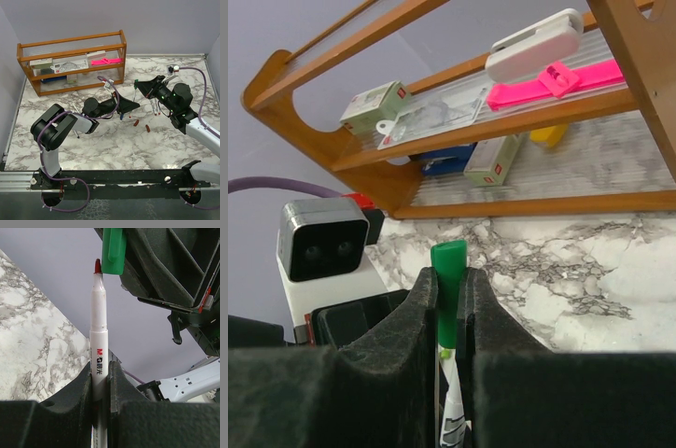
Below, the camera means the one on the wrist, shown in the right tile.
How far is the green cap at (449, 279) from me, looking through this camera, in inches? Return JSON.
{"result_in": 5.4}
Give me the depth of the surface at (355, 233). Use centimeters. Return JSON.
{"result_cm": 23.0}
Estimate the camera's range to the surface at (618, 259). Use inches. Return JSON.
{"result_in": 16.1}
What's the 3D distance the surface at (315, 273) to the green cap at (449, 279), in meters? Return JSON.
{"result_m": 0.120}
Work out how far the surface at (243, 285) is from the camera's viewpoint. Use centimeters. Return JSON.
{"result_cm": 70.8}
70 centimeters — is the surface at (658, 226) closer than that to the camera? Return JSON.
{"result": true}
